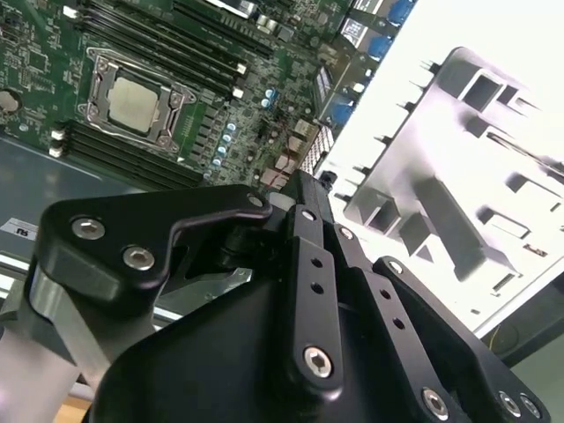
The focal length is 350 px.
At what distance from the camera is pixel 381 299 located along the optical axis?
92mm

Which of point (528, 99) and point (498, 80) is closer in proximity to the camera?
point (498, 80)

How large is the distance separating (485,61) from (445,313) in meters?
0.303

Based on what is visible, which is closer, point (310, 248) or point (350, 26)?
point (310, 248)

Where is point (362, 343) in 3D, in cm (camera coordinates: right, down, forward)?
(2.0, 3.3, 8.5)

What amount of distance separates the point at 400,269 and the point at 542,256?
16.98 inches

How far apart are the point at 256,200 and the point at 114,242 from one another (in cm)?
5.2

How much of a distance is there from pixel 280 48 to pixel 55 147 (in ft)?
0.781

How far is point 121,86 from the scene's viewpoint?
319 millimetres

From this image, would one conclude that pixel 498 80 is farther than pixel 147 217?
Yes

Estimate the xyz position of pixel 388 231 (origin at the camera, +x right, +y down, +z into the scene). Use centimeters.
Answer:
(11.4, 2.4, 37.0)

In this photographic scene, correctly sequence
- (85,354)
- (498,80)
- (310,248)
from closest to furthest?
(85,354)
(310,248)
(498,80)

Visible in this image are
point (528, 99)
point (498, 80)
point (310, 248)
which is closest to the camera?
point (310, 248)

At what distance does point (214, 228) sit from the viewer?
0.335 ft

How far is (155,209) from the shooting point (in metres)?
0.089

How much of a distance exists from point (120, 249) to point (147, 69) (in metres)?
0.290

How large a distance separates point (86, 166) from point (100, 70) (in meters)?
0.106

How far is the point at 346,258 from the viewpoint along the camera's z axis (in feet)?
0.369

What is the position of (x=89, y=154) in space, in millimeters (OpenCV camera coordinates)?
(-199, -56, 361)

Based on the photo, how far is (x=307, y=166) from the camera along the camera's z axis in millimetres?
299

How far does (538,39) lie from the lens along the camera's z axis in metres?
0.308

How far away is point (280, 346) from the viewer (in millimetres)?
68

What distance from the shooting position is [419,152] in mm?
364
